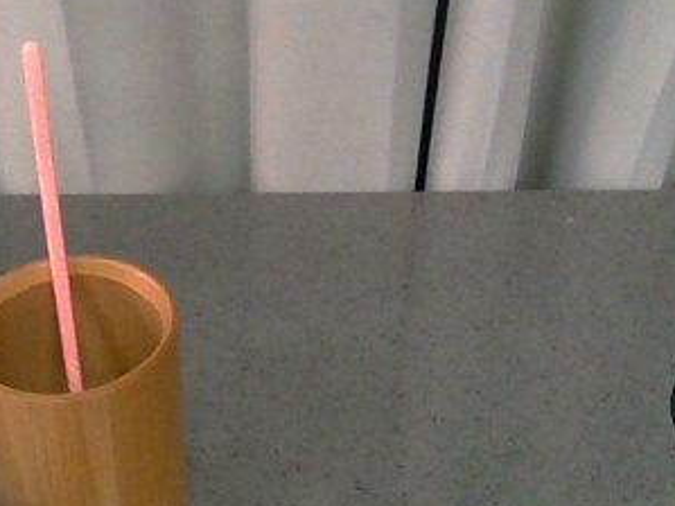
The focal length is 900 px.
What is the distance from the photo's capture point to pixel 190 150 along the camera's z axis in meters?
0.658

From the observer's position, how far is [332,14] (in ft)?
1.892

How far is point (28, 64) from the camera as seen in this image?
0.333 metres

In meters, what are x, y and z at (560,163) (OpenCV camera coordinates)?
(0.166, -0.069, 0.702)

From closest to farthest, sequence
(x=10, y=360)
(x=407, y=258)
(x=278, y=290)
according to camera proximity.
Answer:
(x=10, y=360) → (x=278, y=290) → (x=407, y=258)

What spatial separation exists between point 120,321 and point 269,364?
0.150 metres

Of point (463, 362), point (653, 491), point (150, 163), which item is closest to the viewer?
point (653, 491)

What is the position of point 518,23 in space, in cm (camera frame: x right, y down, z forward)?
(11.7, -15.1, 59.7)

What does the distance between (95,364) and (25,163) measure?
29.1 cm

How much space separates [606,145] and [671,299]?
0.140 meters

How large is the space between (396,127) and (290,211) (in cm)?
9.5

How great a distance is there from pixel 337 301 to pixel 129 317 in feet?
0.680

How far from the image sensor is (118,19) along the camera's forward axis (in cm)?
56.2

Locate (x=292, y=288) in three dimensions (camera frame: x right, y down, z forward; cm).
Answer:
(-2.9, 2.1, 56.2)

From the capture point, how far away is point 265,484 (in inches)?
17.21

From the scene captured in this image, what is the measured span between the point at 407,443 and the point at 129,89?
0.982ft

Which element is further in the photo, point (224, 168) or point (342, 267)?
point (224, 168)

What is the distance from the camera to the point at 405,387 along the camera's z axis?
0.500 metres

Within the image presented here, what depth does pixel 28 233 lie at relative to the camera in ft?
1.929

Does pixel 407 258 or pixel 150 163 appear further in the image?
pixel 150 163

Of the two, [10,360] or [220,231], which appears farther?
[220,231]

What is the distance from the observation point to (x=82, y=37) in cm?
55.7

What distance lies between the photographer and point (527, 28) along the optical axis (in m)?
0.607
